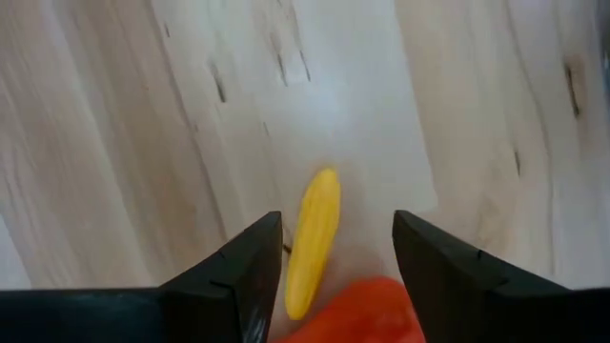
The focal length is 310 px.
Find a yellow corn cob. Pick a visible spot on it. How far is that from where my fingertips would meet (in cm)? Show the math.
Where the fingertips would meet: at (337, 226), depth ~ 10.9 cm
Yellow corn cob: at (318, 215), depth ~ 12.7 cm
Forward = object depth - fingertip depth = 12.7 - 10.9 = 1.8 cm
Right of the fingertips ~ -0.6 cm
Down from the fingertips ~ -0.1 cm
Straight-line distance = sqrt(forward**2 + right**2 + down**2) = sqrt(1.8**2 + (-0.6)**2 + (-0.1)**2) = 1.9 cm
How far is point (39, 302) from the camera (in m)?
0.035
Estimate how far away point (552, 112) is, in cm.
14.9
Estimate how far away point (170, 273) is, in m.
0.130
